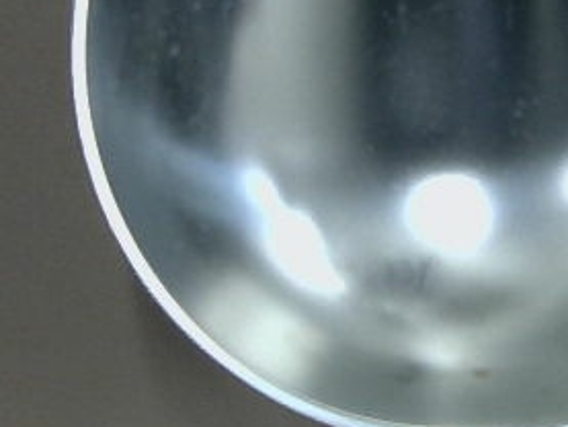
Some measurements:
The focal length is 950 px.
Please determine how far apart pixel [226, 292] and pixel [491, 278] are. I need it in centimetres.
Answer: roughly 3.6 centimeters
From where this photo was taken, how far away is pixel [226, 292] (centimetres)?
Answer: roughly 12.7 centimeters
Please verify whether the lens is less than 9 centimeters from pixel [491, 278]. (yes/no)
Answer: no
